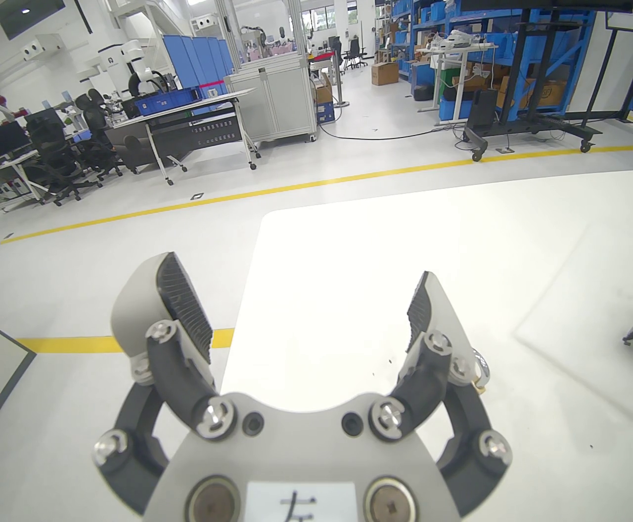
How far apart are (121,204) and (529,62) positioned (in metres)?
4.24

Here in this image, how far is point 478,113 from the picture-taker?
1.86m

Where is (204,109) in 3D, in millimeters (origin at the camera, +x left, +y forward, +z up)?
(1103, 2450, 1606)

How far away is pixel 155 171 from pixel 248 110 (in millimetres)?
1577

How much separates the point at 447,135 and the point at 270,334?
280.7 cm

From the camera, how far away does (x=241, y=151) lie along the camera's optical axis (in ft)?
10.08

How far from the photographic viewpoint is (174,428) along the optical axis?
816mm

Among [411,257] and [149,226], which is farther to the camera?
[149,226]

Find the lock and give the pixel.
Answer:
(482, 373)

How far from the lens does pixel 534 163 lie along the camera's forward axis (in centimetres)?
170.4

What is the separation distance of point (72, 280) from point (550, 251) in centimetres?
256.0

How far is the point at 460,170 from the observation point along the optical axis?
71.33 inches

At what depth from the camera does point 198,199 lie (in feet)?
7.45

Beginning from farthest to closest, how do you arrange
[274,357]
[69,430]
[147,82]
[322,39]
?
[322,39], [147,82], [69,430], [274,357]

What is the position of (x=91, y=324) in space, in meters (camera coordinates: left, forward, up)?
(1.295, 1.344, -0.377)

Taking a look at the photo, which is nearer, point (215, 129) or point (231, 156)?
point (215, 129)

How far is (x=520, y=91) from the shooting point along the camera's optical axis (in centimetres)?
193.3

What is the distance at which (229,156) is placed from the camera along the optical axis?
2.98 metres
